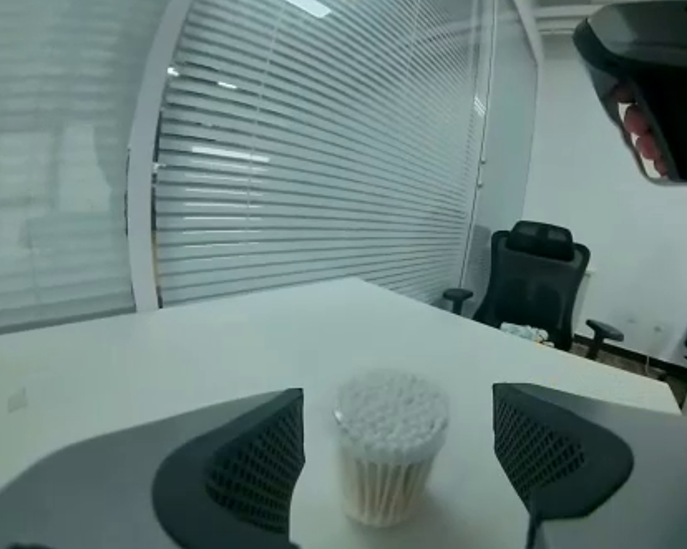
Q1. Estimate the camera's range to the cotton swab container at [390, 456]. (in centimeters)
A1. 8.4 centimeters.

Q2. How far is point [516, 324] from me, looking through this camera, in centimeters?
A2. 97.6 centimeters.

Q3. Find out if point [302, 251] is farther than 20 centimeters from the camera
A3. Yes.

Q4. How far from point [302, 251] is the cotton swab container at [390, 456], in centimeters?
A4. 45.9 centimeters.

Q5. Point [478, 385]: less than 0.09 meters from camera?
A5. No.

